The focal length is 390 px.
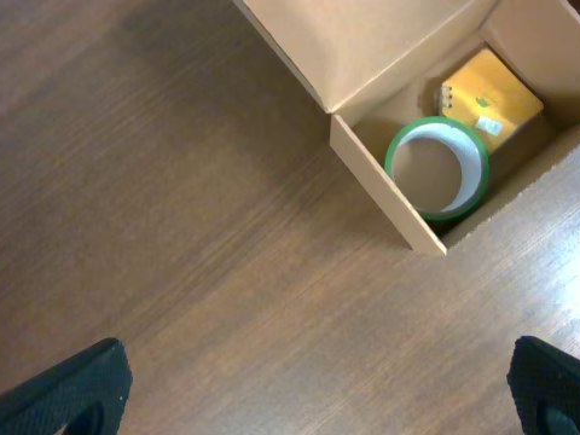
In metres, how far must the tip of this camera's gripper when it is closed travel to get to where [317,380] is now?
0.311

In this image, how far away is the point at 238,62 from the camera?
402mm

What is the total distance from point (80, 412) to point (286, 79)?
364mm

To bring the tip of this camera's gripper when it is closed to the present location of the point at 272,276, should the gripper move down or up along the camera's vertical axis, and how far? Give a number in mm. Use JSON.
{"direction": "down", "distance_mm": 24}

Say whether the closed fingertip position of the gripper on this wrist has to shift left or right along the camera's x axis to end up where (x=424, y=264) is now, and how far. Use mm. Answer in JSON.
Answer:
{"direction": "right", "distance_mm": 124}

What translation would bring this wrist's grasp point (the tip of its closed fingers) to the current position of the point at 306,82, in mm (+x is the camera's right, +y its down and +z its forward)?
(5, -135, 199)

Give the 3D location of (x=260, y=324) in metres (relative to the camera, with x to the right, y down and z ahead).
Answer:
(-0.028, 0.105, 0.388)

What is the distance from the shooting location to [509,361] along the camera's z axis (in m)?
0.359

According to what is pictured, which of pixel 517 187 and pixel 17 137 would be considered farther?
pixel 17 137

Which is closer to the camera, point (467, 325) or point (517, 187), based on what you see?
point (517, 187)

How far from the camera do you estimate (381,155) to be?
38.2 centimetres

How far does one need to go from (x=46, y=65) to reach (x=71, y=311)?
0.826ft

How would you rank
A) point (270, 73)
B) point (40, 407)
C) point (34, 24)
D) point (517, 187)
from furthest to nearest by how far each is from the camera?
point (34, 24)
point (270, 73)
point (517, 187)
point (40, 407)

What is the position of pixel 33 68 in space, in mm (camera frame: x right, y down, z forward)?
(-262, -153, 425)

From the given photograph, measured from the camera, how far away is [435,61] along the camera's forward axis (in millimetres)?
376

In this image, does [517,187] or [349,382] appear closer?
[517,187]

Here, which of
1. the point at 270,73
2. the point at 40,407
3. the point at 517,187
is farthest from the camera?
the point at 270,73

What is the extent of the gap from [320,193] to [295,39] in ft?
0.481

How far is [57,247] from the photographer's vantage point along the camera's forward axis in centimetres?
41.3

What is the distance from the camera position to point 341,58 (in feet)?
0.955

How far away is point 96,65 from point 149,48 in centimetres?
5.7

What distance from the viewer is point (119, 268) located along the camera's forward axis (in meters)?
0.406

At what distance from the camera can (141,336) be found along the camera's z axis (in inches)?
15.75

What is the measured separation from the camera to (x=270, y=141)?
1.297 ft

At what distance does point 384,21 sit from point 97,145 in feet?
0.993

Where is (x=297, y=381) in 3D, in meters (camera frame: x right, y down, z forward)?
(0.008, 0.159, 0.381)

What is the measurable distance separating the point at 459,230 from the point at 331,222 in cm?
12.0
